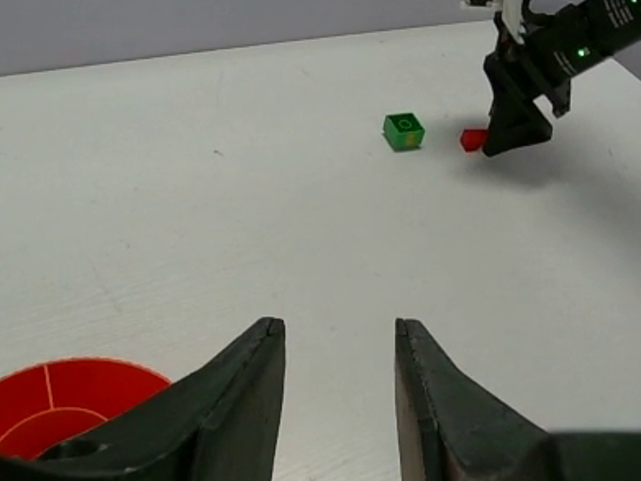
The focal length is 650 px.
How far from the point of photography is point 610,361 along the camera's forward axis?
0.517 m

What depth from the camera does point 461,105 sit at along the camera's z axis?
2.428 ft

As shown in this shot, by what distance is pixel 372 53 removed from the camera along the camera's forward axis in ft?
2.584

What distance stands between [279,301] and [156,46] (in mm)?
353

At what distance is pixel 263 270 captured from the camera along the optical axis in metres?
0.536

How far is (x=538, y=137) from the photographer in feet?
2.035

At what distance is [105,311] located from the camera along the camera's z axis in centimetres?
49.0

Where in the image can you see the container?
(95, 380)

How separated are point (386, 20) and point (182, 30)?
263mm

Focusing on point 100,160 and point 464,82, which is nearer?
point 100,160

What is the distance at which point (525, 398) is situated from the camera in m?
0.483

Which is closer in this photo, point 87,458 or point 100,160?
point 87,458

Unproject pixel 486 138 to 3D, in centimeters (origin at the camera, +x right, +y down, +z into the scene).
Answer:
(16.9, -10.3, 64.8)

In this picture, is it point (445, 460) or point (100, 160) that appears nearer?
point (445, 460)

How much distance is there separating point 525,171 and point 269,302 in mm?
327

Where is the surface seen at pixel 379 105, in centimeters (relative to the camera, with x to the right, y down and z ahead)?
(6.6, -14.9, 71.7)

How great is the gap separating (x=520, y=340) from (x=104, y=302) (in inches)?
13.03

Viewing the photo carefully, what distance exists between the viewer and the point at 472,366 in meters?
0.496
